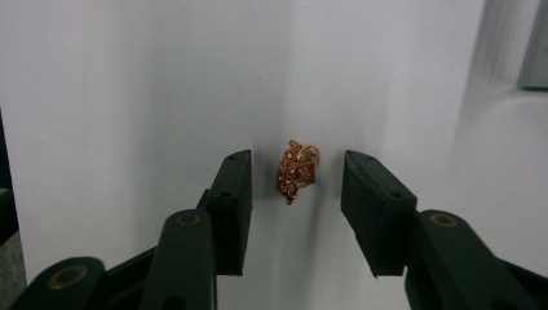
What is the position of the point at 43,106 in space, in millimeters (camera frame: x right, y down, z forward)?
(-87, -18, 105)

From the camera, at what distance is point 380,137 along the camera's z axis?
107mm

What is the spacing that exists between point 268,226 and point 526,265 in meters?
0.11

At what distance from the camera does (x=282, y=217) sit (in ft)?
0.38

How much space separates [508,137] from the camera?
4.22 inches

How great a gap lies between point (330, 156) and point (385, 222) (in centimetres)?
4.6

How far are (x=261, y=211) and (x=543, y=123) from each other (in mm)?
113

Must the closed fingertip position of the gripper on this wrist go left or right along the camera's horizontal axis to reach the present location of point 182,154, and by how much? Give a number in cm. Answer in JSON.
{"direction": "left", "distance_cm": 4.4}

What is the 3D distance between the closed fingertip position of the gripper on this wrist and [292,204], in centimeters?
1.4

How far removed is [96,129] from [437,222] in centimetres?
11.7

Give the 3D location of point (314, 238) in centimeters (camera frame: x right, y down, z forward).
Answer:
(1.7, 3.5, 11.8)

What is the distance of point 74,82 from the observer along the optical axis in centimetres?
10.3

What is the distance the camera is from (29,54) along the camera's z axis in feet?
0.33

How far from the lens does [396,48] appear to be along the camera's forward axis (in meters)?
0.10

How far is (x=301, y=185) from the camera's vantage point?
0.362ft

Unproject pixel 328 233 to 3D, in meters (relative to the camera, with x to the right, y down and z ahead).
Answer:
(0.023, 0.033, 0.118)

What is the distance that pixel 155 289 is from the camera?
0.156 feet

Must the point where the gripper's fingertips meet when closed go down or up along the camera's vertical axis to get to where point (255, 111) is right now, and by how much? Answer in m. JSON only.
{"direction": "up", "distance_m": 0.023}

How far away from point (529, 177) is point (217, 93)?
0.13 m

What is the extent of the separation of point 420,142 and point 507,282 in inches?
2.68

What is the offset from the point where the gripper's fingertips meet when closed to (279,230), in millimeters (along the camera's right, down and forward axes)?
(-6, 25, 5)

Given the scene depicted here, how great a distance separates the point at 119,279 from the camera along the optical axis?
0.06 m
